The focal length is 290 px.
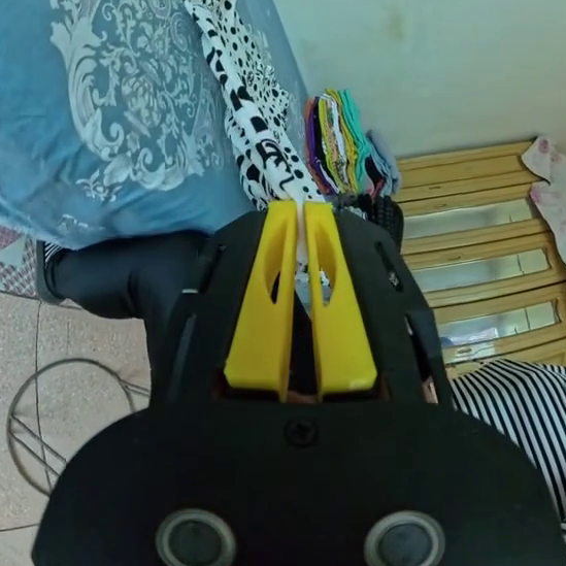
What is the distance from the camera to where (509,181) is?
5.876ft

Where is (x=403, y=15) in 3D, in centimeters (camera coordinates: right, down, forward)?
(56.8, -121.5, 88.3)

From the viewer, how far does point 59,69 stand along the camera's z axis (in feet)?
0.599

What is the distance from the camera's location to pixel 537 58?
93.3cm

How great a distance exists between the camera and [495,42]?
3.017 ft

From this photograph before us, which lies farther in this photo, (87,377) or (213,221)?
(87,377)

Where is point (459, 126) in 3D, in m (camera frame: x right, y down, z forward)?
(1.333, -1.110, 1.689)

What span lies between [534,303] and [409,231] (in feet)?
3.796

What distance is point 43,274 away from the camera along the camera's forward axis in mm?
636

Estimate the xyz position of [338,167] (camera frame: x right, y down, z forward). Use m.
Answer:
(0.266, -0.543, 1.284)

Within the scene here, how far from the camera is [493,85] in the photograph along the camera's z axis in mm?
1236

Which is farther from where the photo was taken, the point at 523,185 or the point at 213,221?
the point at 523,185

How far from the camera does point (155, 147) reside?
13.43 inches

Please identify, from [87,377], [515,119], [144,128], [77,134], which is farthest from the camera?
[515,119]

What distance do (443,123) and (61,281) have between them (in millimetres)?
2331

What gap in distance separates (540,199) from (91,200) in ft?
8.836

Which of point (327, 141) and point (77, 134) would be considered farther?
point (327, 141)

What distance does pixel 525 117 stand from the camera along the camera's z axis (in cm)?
147.5

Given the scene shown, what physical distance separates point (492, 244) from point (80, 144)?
2.429 m

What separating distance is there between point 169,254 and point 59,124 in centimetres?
27.6

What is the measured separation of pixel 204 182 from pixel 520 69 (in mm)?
2014

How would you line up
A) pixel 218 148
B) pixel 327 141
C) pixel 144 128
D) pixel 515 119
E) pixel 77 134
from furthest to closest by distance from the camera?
pixel 515 119, pixel 327 141, pixel 218 148, pixel 144 128, pixel 77 134

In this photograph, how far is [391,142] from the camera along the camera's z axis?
6.437 feet
